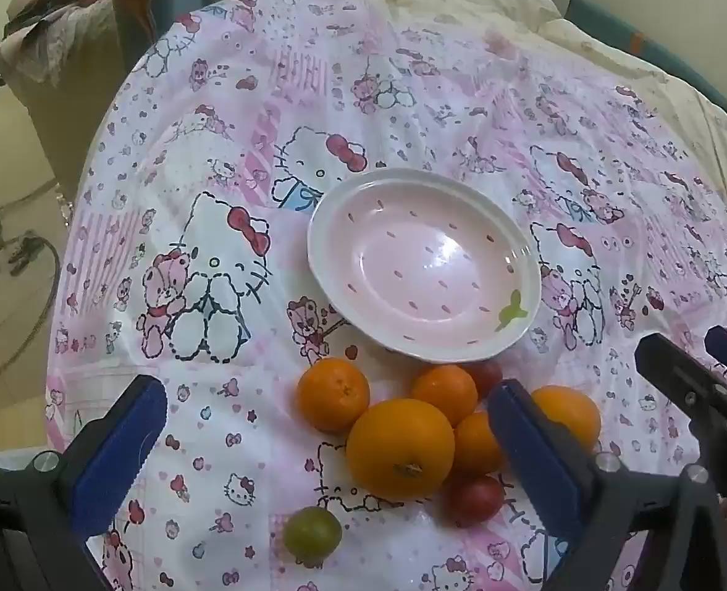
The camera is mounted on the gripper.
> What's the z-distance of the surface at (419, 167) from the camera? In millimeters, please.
I'd estimate 382 mm.
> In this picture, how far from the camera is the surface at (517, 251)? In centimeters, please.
The surface at (517, 251) sits about 32.8 cm away.
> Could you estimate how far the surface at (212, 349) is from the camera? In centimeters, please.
22.3 cm or so.
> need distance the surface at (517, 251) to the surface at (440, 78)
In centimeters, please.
That's roughly 35.2 cm.
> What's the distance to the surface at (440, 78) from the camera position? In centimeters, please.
About 51.9 cm.
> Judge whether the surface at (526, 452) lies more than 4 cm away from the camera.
yes
